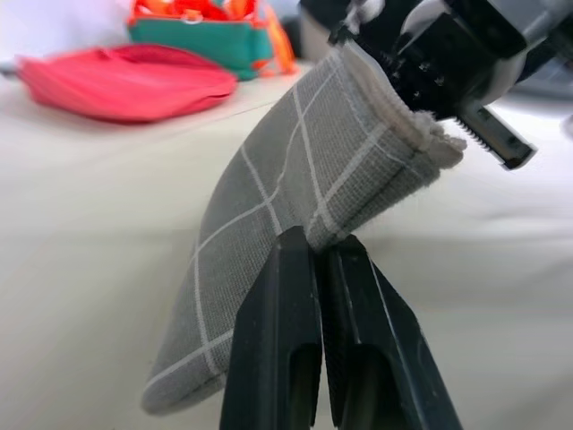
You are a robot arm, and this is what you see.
(1) Determine whether the surface at (323, 156) is positioned at a distance of less than 4 cm from the camera. Yes or no?
Solution: No
(2) How far are the surface at (295, 233) and the surface at (518, 55) from each other? Give it in centimeters.
Solution: 16.1 cm
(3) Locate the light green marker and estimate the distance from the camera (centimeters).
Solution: This image doesn't seem to have a light green marker in it.
